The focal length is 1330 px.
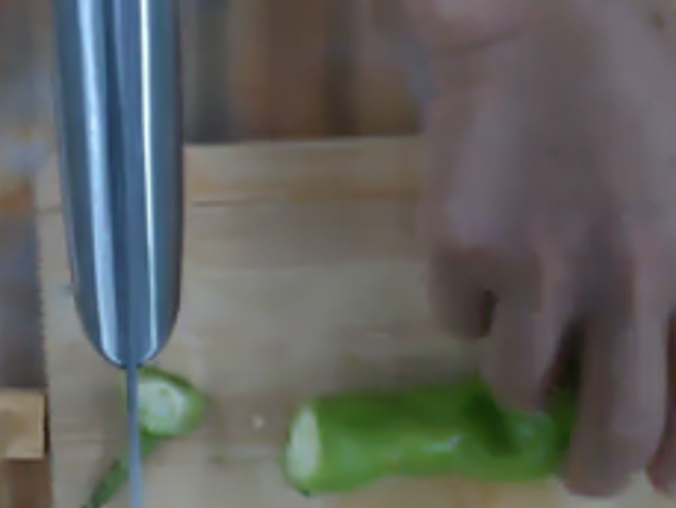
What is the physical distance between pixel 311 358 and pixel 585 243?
0.346 feet

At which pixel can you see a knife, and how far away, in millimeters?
(119, 60), 154 millimeters

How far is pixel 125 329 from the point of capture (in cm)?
16.2

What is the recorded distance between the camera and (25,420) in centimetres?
41.3

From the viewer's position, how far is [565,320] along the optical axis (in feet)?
1.186

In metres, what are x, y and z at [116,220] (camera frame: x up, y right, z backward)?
(0.004, -0.026, -0.158)

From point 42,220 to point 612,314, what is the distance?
0.171 meters

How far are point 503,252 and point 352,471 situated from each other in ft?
0.286

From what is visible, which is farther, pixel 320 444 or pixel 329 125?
pixel 329 125

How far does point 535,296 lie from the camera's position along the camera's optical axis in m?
0.354

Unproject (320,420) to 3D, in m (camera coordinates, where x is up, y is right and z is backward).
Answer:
(-0.050, -0.005, -0.400)

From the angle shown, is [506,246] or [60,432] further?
[60,432]

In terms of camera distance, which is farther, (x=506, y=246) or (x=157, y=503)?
(x=157, y=503)

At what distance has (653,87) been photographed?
341 millimetres

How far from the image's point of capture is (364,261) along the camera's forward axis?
0.421 metres

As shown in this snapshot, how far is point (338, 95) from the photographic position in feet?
1.422

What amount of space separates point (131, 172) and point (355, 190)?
0.265m

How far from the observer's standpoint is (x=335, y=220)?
41.9cm
